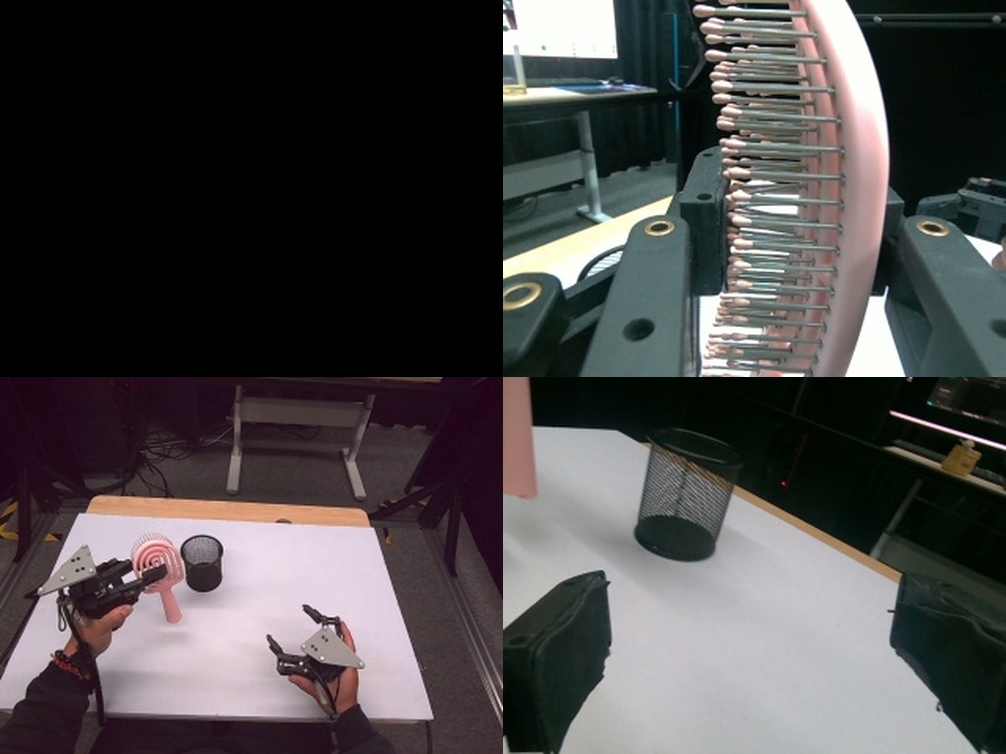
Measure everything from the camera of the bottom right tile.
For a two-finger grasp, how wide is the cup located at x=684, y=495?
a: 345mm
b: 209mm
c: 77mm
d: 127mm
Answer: c
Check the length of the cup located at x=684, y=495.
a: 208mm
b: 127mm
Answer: b
